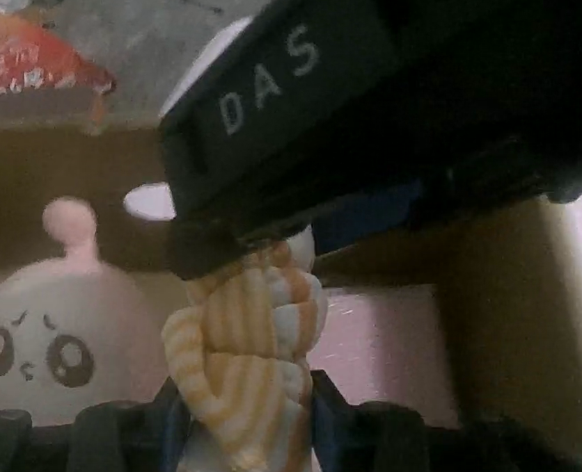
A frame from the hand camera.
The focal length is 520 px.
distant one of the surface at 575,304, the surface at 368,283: surface at 368,283
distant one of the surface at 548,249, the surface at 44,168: surface at 44,168
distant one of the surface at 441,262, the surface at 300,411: surface at 441,262
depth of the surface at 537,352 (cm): 19.0
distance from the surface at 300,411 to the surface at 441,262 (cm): 18.0
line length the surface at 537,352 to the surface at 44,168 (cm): 23.0
